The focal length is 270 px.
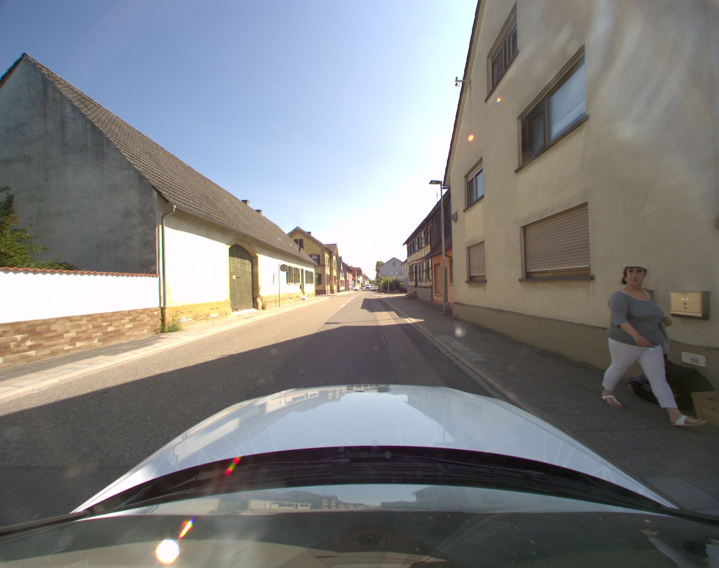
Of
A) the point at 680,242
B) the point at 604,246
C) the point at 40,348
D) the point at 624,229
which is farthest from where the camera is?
the point at 40,348

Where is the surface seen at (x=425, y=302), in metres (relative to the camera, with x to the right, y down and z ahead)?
(4.44, 1.46, 19.66)

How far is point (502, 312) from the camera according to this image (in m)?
7.35

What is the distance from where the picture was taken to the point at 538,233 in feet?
19.7

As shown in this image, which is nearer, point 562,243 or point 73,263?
point 562,243

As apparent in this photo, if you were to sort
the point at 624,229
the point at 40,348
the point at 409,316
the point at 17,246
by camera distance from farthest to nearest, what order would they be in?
1. the point at 409,316
2. the point at 17,246
3. the point at 40,348
4. the point at 624,229

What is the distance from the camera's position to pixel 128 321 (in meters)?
7.74

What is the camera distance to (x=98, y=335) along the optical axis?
687 cm

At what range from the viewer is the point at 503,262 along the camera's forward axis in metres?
7.38

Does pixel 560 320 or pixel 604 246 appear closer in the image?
pixel 604 246

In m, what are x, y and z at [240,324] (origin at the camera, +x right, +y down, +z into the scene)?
(-5.20, 1.73, 11.32)

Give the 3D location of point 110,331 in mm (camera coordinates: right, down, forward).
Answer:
(-6808, 1281, 7205)

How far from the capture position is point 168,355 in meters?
6.25

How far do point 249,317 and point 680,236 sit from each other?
46.5 ft

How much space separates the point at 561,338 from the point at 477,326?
3.90m

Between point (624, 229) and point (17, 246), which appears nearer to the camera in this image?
point (624, 229)

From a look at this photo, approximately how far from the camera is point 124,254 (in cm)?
908

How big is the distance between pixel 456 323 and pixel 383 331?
292cm

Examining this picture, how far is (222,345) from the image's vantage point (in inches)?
280

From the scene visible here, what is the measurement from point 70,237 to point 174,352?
6.77m

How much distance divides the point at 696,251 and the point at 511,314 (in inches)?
157

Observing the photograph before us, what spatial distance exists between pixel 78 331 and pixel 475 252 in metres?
11.4

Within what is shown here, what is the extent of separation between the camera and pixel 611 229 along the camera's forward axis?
4.12 metres
